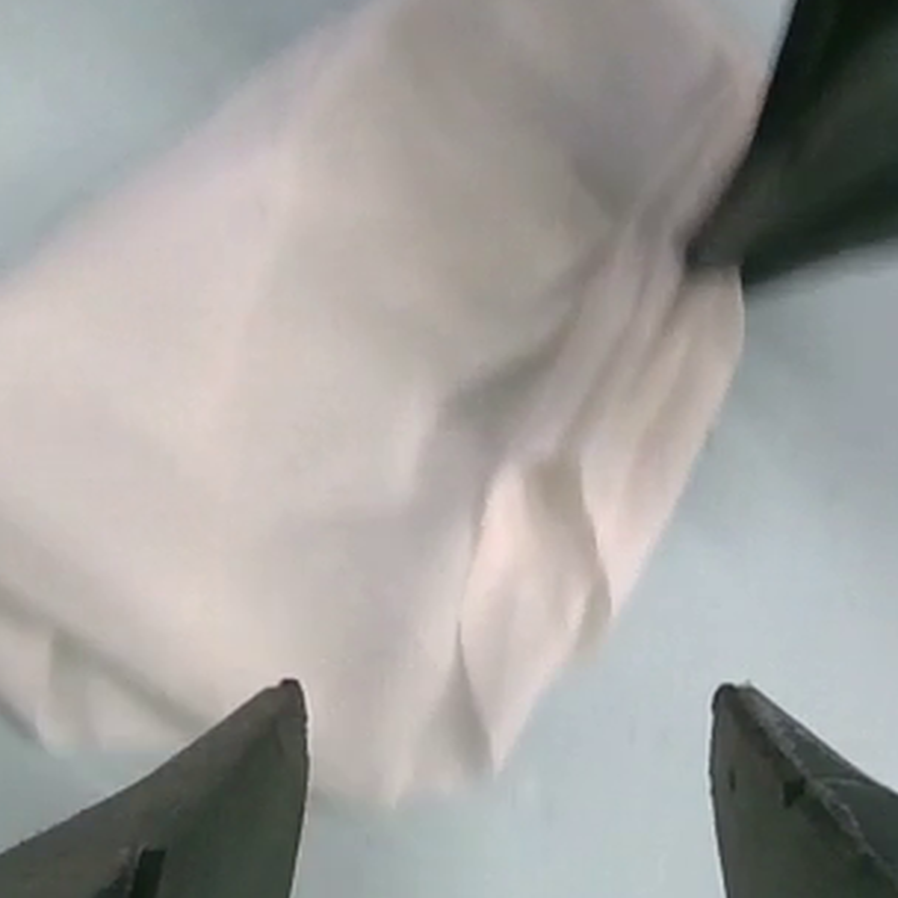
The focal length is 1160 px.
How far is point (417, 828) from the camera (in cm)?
21.5
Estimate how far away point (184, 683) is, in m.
0.201
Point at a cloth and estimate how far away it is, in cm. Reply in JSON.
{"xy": [341, 412], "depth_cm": 22.3}
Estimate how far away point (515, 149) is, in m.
0.251
